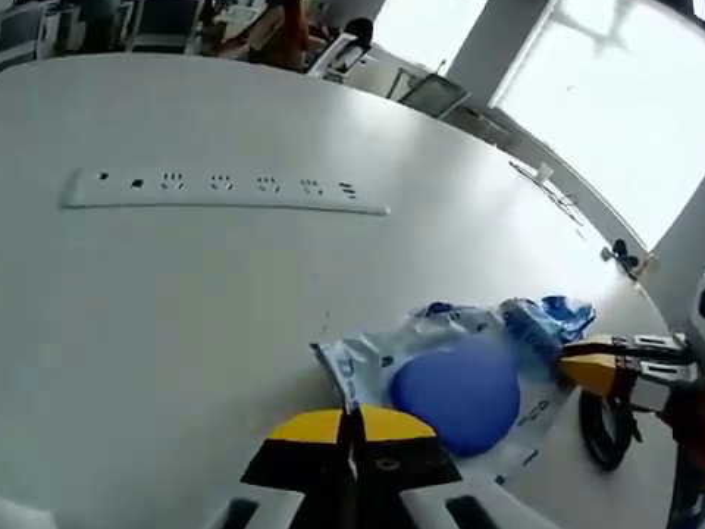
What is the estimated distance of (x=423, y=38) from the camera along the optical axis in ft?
9.12

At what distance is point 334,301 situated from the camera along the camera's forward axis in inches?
7.78

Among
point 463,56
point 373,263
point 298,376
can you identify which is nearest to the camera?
point 298,376

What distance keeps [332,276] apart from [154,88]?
0.41 meters

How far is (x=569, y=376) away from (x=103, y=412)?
30.7 cm

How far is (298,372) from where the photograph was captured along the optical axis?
0.15m

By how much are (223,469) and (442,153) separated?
663 mm

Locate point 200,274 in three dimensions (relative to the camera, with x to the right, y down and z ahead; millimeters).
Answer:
(-90, 5, 168)

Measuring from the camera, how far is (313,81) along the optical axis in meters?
0.68

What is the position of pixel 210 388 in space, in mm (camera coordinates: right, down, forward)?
(-66, 58, 126)

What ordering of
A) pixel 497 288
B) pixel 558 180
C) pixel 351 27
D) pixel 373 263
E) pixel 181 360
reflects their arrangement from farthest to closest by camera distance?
pixel 351 27 > pixel 558 180 > pixel 497 288 > pixel 373 263 > pixel 181 360

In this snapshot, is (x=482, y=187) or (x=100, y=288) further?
(x=482, y=187)

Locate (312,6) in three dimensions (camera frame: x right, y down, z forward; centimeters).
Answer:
(-72.0, -462.5, 407.7)

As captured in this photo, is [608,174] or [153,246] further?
[608,174]

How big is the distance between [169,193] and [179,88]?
0.961 feet

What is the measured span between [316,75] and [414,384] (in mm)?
1987

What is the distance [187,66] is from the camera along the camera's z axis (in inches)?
18.13

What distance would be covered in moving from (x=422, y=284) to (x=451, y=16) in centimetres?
360.3

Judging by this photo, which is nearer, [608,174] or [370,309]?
[370,309]

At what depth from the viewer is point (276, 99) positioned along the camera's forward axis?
0.46 m

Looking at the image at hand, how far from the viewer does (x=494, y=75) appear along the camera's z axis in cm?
212.6

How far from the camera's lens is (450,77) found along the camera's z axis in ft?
8.22

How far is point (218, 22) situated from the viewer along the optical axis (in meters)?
1.79
